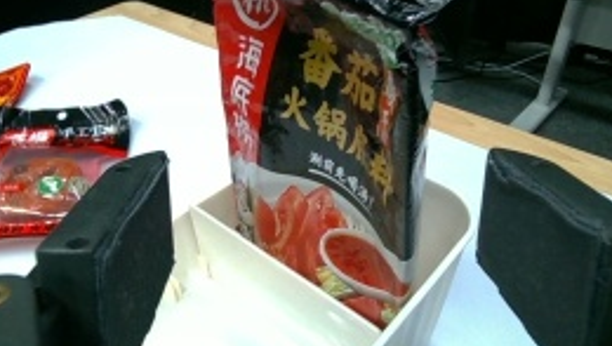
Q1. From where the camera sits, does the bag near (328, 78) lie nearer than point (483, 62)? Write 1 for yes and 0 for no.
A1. 1

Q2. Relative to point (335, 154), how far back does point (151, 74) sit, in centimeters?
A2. The gap is 31 cm.

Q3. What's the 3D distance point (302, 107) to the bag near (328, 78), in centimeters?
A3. Roughly 2 cm in a straight line.

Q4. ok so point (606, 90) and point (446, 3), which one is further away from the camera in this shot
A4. Point (606, 90) is the more distant one.

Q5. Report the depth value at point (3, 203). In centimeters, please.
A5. Roughly 34 cm from the viewpoint.

